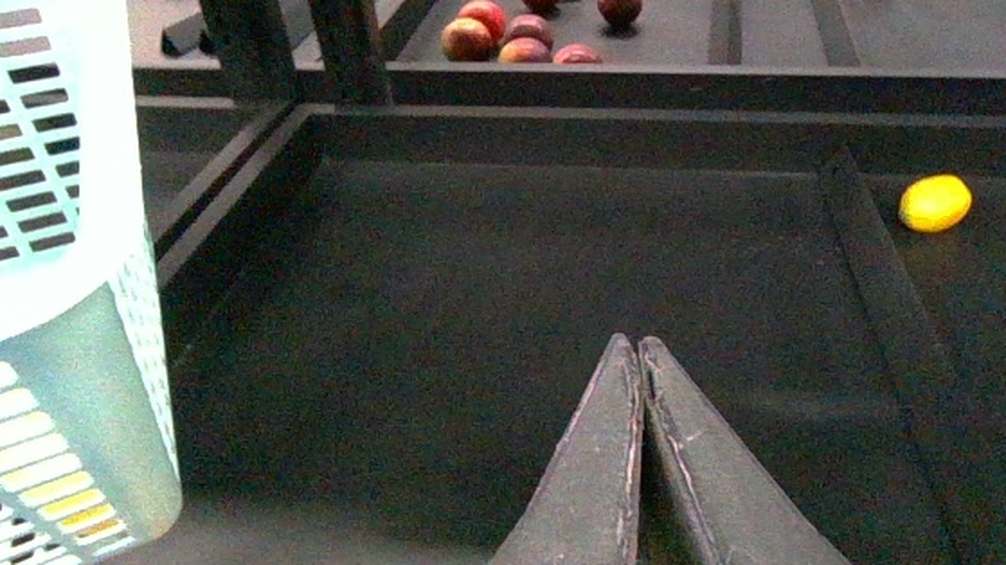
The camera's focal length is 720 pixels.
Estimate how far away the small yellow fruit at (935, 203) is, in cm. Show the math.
True span ≈ 7.4 cm
Endpoints: (900, 203), (970, 203)
Span in pixels = 970 - 900 = 70 px
Distance from the camera = focal length × true span / span in pixels = 720 × 7.4 / 70 = 76.1 cm
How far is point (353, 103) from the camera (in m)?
0.941
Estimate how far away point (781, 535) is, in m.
0.065
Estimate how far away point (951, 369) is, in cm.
56.3
